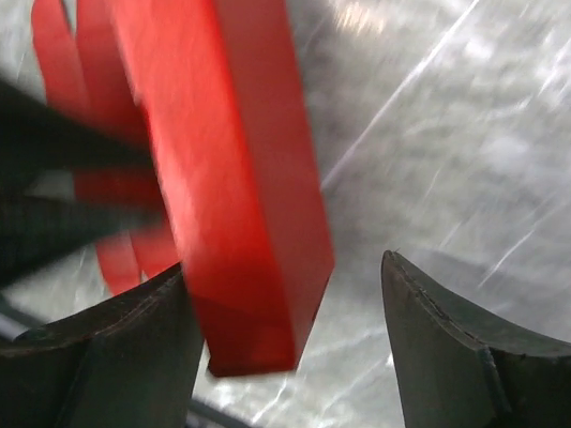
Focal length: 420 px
1. Where along the depth axis is the point at (x=350, y=51), counting from the camera (millimeters)?
It's about 164 mm away.
2. Distance of the point at (x=513, y=149) relative to the point at (x=350, y=51) (millimeters)?
Straight line: 73 mm.
3. Say the depth of the point at (x=193, y=345). (Unit: millimeters)
Roughly 128 mm.
4. Estimate how far from the lens the point at (x=341, y=5) is. (Unit: millimeters)
Depth: 161 mm.
5. What depth would a depth sensor at the camera report for the point at (x=562, y=230) (millimeters)?
Approximately 155 mm.
6. Less than 100 mm between the lens and the point at (x=513, y=149)? Answer yes or no.
no
7. Guess how far the point at (x=330, y=108) is from the lens. (Unit: millimeters)
I'd say 171 mm.
8. Guess how far the point at (x=156, y=376) is from the lens. (Unit: millimeters)
Around 100 mm.
